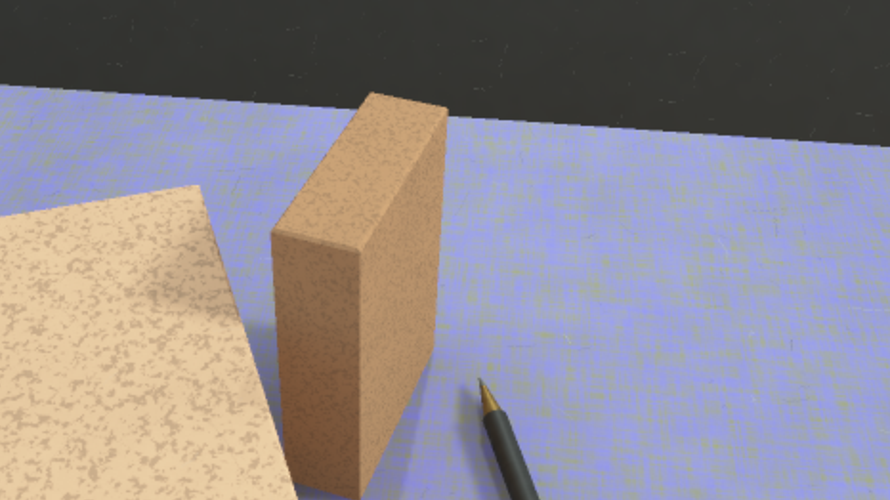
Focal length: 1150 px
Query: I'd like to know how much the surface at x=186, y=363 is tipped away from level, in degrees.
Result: 0 degrees
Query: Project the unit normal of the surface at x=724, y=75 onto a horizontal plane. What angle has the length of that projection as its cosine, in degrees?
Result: 0 degrees
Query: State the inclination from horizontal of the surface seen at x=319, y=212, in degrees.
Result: 0 degrees
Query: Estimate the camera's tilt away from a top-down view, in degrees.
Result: 51 degrees
